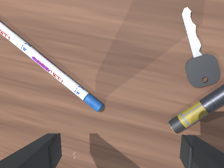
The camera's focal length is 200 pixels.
| camera-nearest of the pen at (31, 53) and the key at (199, 61) | key |
| the battery at (202, 108) z-depth (inches) | 5.0 |
| measured depth of the surface at (221, 113) (inches) | 5.3 |
| the surface at (155, 166) camera distance (inches) | 6.0 |
